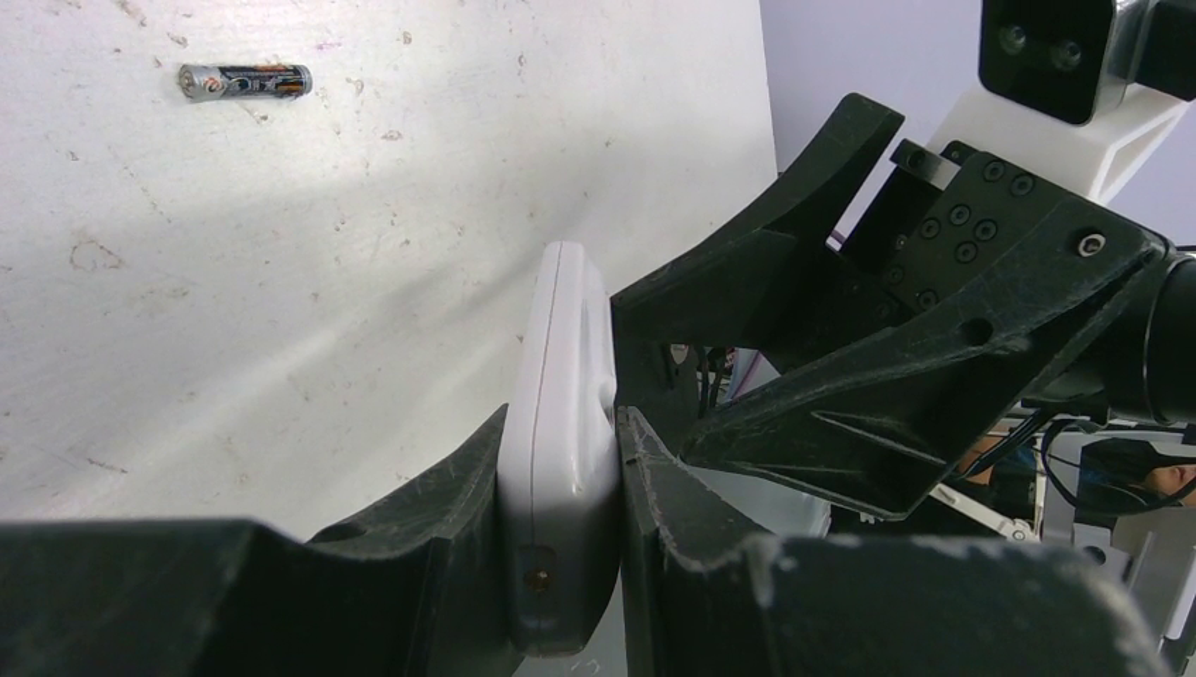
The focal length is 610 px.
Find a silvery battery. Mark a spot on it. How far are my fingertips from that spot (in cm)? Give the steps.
Where the fingertips would meet: pixel (573, 415), depth ≈ 14.9 cm
Silvery battery: pixel (209, 83), depth ≈ 19.5 cm
Forward = object depth - fingertip depth = 19.5 - 14.9 = 4.6 cm
Right of the fingertips ≈ -11.9 cm
Down from the fingertips ≈ -10.1 cm
Straight-line distance = sqrt(forward^2 + right^2 + down^2) = sqrt(4.6^2 + (-11.9)^2 + (-10.1)^2) = 16.3 cm
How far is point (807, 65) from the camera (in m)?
0.684
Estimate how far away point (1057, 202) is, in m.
0.168
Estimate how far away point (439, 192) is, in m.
0.287
